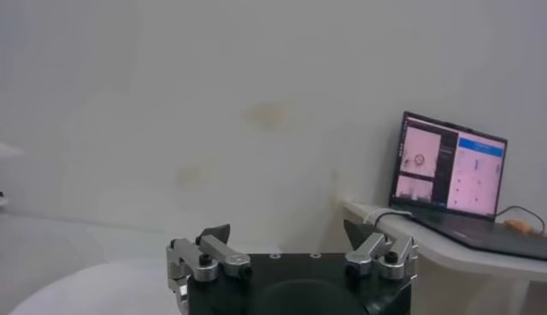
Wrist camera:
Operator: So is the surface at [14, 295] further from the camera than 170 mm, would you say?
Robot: yes
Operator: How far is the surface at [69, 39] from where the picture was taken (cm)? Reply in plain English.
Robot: Seen from the camera, the surface at [69, 39] lies at a depth of 59.3 cm.
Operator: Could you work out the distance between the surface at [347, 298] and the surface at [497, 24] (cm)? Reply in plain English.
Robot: In the real scene, the surface at [347, 298] and the surface at [497, 24] are separated by 106.8 cm, point to point.
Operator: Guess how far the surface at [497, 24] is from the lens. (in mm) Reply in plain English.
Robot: The surface at [497, 24] lies at roughly 841 mm from the camera.
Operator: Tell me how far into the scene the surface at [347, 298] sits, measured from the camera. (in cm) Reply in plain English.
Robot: The z-distance from the camera to the surface at [347, 298] is 12.7 cm.
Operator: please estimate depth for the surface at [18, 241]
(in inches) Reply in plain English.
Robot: The surface at [18, 241] is at a depth of 19.3 in.
